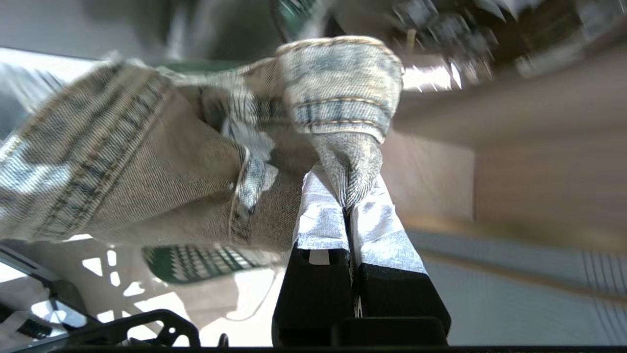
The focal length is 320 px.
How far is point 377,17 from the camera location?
48.3 centimetres

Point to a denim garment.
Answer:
(146, 162)

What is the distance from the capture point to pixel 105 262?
738mm

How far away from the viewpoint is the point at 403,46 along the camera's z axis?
1.855ft

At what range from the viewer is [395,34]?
1.732 ft

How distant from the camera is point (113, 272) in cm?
74.5

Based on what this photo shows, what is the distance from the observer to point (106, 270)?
0.74 meters

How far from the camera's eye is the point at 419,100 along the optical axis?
2.735ft
